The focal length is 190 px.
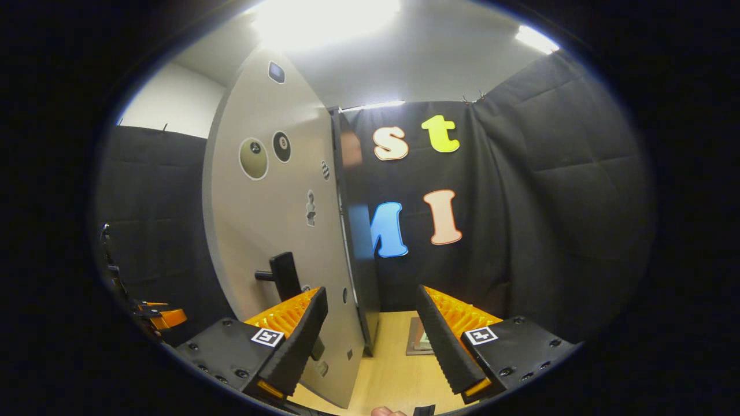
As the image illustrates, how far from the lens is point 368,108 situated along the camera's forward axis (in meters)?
0.454

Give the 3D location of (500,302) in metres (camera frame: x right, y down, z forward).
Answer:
(0.325, 0.255, 0.324)

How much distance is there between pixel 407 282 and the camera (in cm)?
43.4

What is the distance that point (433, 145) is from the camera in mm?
434

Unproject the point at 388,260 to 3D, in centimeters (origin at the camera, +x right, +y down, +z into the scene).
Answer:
(4.4, 13.5, 44.0)

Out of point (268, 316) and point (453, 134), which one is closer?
point (268, 316)

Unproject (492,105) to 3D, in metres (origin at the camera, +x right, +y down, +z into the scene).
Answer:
(0.312, -0.313, 0.319)

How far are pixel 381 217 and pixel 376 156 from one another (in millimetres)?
174

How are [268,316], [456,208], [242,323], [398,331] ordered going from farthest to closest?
[456,208], [398,331], [268,316], [242,323]

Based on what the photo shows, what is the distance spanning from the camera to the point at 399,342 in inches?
11.36

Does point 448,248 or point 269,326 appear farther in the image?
point 448,248

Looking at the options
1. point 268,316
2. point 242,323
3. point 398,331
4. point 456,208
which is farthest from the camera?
point 456,208

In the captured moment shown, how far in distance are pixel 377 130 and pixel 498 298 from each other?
23.20 inches

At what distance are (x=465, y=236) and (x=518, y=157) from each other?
0.253 meters

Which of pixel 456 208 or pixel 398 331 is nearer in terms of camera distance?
pixel 398 331

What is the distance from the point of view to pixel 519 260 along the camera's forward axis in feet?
0.950

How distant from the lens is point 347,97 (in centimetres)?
91.9

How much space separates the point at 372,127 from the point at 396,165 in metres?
0.139

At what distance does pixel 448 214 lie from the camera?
0.424 metres

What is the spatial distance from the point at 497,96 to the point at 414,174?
0.342 meters

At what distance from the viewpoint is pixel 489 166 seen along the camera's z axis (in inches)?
14.81

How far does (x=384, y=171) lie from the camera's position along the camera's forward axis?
44.3cm

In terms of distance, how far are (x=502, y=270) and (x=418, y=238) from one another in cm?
23.5
